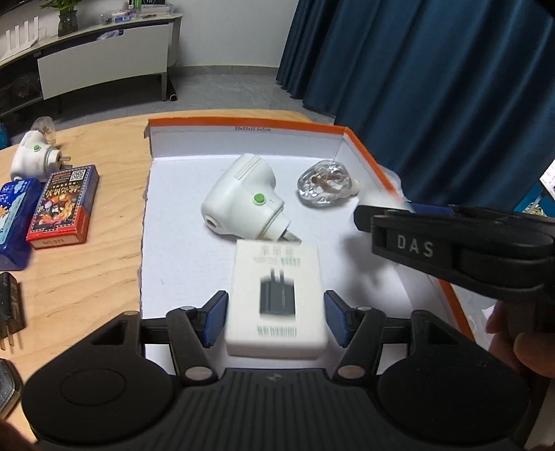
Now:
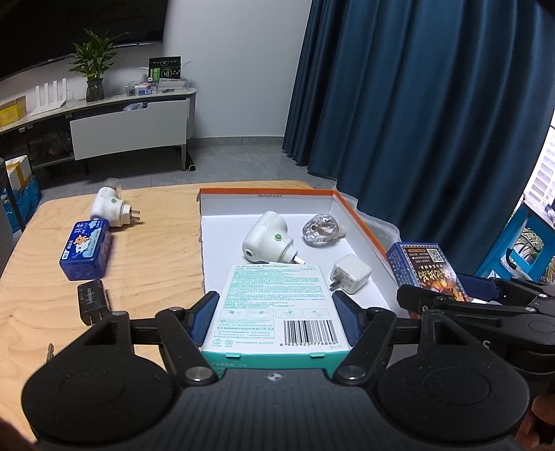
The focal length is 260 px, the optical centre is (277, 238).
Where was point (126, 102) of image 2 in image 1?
[101, 31]
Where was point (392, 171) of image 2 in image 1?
[400, 115]
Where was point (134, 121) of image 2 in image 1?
[108, 50]
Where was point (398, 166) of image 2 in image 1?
[407, 111]
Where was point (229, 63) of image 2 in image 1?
out of view
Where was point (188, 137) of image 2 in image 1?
[169, 64]
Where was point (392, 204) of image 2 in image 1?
[396, 150]
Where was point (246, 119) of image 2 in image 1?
[238, 47]
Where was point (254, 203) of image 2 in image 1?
[229, 139]
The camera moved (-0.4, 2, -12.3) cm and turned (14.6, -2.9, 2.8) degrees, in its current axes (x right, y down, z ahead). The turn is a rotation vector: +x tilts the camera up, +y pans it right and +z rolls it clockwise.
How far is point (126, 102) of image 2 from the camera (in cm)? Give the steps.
In image 1: (101, 31)
Lens distortion: too large to triangulate
Depth ≈ 95.0 cm
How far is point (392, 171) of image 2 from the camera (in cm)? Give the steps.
In image 1: (400, 115)
Lens distortion: too large to triangulate
Depth ≈ 106.0 cm
